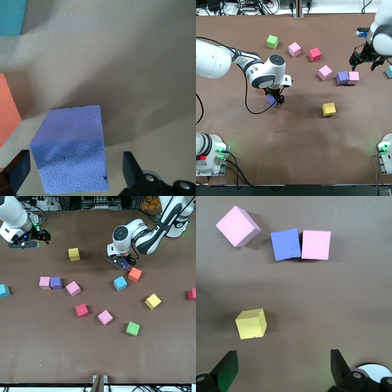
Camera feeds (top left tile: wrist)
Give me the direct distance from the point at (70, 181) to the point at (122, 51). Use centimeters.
Around 12.7 centimeters, point to point.

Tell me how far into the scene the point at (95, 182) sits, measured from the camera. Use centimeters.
Its depth is about 13.5 centimeters.

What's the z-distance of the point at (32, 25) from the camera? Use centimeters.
About 14.1 centimeters.

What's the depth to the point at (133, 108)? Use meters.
0.175 meters, roughly.

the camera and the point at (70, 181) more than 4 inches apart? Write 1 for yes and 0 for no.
1

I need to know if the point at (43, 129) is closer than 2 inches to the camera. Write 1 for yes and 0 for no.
0

